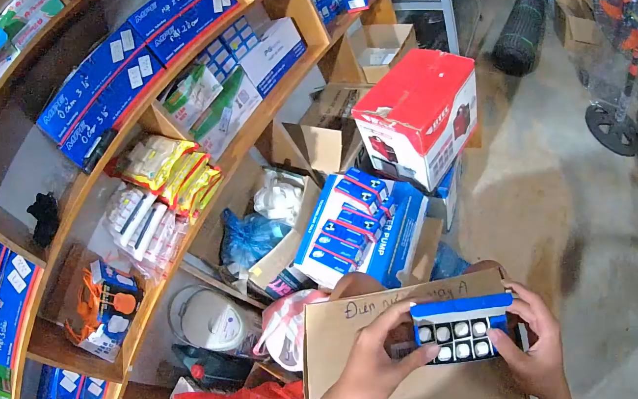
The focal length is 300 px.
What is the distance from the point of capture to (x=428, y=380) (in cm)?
31.0

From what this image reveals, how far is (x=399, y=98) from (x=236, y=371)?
40.20 inches

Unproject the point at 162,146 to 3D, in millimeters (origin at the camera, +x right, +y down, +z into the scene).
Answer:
(-367, -132, 634)

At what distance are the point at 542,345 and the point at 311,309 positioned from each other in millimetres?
323

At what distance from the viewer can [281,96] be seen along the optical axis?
2.916 ft

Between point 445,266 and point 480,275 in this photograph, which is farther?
point 445,266

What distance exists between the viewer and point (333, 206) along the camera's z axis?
0.863 m

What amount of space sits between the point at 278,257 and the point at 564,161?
1.342m

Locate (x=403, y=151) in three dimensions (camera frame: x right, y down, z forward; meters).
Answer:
(0.231, -0.137, 0.811)

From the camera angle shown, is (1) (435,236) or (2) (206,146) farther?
(1) (435,236)

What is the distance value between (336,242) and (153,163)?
49.1cm

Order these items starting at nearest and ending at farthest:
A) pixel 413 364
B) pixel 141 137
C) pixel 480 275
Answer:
1. pixel 413 364
2. pixel 480 275
3. pixel 141 137

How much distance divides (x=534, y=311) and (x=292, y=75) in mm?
921

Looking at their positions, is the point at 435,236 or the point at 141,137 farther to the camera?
the point at 435,236

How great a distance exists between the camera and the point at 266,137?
1064 millimetres

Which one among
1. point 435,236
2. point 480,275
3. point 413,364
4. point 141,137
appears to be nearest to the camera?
point 413,364

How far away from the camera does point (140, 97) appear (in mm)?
572

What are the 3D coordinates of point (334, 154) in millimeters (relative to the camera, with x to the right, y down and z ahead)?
(47, -144, 968)

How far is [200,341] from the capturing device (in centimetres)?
82.6

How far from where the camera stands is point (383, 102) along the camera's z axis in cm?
80.5

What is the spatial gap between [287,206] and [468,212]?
2.359ft

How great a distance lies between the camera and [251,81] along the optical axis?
0.853 meters

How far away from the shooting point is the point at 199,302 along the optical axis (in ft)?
2.885
